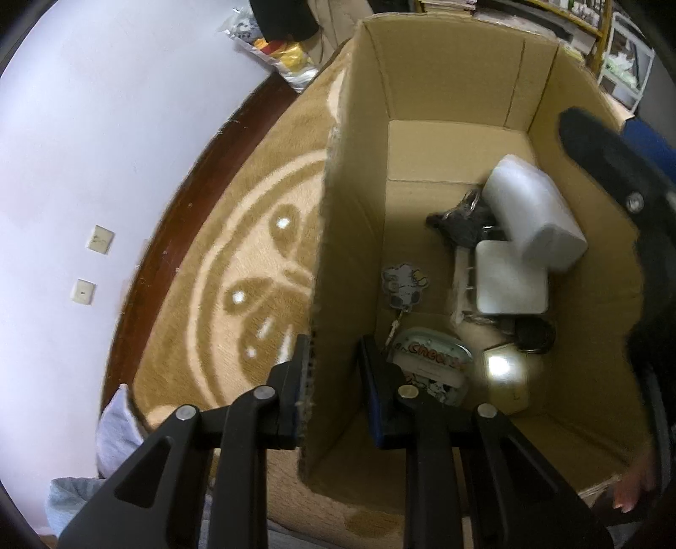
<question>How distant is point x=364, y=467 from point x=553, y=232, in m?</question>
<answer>The distance is about 0.132 m.</answer>
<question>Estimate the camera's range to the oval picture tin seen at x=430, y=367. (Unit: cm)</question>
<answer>That's 13.1 cm.</answer>
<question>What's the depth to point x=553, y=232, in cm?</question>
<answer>Estimated at 9.1 cm.</answer>
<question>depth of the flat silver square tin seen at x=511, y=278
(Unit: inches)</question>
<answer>I'd estimate 5.1 in.</answer>
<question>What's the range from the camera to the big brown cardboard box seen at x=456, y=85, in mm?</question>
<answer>144 mm, roughly.</answer>
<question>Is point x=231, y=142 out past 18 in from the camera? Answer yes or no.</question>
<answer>yes</answer>
